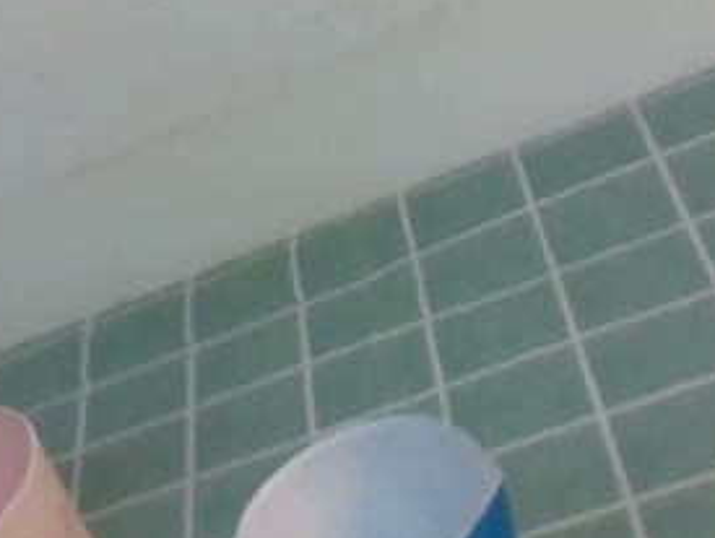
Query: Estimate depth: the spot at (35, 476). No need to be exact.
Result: 428 millimetres.
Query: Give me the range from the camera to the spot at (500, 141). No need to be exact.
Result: 581 millimetres.
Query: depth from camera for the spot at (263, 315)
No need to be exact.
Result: 559 millimetres.
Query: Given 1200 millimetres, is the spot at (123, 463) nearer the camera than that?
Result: Yes.
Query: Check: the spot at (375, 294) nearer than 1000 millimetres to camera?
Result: Yes.
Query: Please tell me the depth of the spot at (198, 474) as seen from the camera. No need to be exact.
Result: 508 millimetres.
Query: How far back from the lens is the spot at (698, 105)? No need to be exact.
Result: 557 millimetres.
